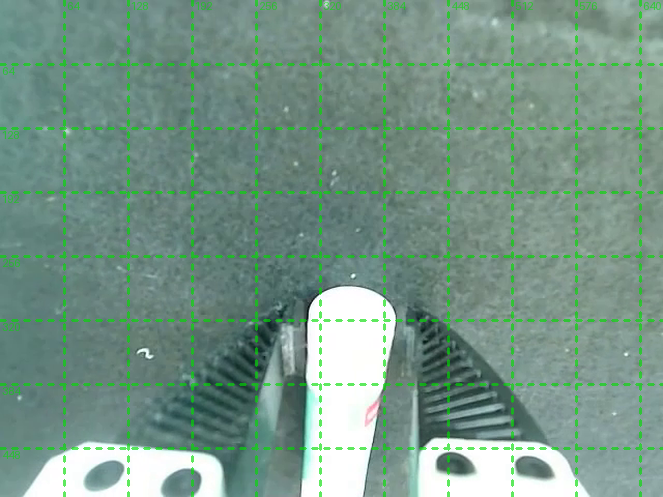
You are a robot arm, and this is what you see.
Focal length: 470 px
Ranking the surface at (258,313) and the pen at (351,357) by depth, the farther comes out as the surface at (258,313).
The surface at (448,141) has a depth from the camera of 109 mm.
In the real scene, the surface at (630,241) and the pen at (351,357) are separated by 75 mm, point to point.
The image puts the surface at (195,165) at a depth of 116 mm.
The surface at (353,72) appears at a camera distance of 103 mm.
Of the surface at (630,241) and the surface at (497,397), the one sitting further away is the surface at (630,241).
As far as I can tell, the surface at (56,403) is 163 mm from the camera.
